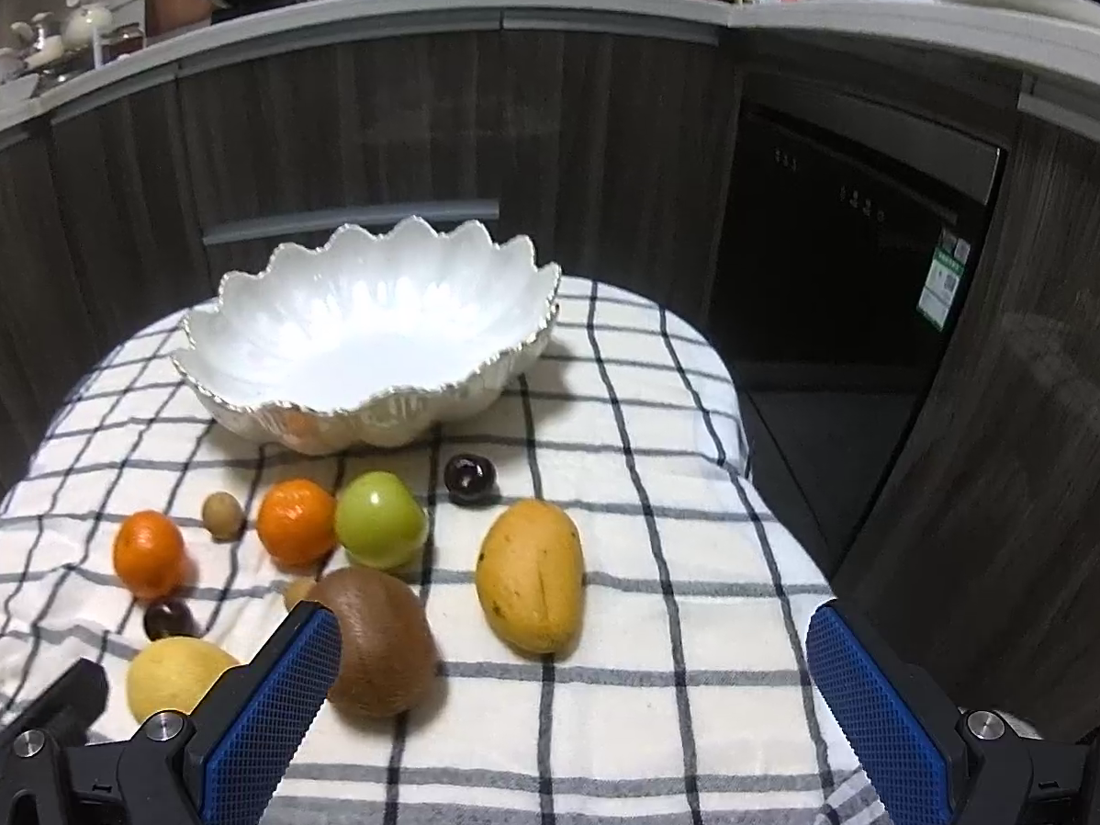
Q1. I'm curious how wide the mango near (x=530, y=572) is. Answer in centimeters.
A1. 5.0 centimeters

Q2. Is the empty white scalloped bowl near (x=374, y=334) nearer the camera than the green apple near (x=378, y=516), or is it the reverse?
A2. the green apple

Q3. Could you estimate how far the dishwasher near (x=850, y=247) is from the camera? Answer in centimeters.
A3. 56.6 centimeters

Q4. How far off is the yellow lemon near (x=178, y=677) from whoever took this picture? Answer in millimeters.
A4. 163 millimeters

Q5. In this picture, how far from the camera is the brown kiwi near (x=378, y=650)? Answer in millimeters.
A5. 195 millimeters

